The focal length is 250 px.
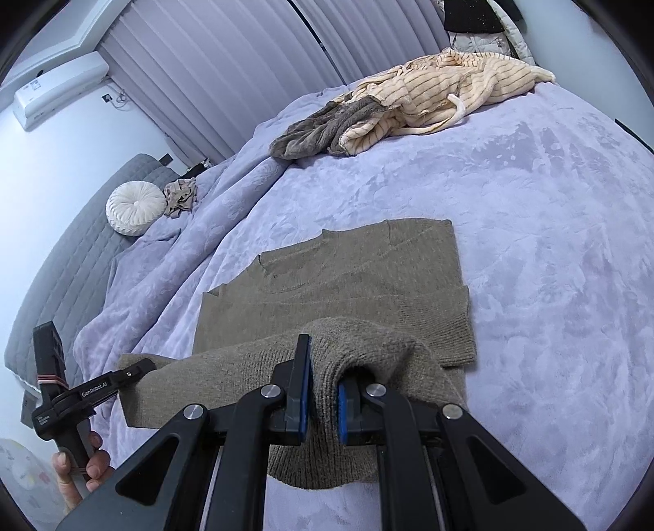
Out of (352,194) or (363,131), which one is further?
(363,131)

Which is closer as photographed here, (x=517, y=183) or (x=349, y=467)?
(x=349, y=467)

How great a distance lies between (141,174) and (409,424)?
72.54 inches

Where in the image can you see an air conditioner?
[61, 96]

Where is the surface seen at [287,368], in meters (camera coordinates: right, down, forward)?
(-0.013, 0.036, 0.096)

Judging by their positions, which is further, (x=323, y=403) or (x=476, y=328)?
(x=476, y=328)

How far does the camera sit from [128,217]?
39.57 inches

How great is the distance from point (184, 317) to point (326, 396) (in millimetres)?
527

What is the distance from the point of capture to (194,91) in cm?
133.0

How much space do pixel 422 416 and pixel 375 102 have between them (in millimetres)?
530

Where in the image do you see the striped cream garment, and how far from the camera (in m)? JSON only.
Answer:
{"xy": [442, 87], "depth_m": 0.385}

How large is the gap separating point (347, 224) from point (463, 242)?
0.185m

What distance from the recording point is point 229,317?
0.404m

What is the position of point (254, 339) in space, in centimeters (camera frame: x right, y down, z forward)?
(-9.5, 8.7, 34.8)

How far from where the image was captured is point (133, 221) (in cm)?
102.0

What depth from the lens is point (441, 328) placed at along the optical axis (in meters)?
0.206

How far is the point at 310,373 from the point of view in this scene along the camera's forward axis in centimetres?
9.2

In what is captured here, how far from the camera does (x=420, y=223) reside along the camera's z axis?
30.4 centimetres

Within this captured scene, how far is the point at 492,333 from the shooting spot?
0.189 metres
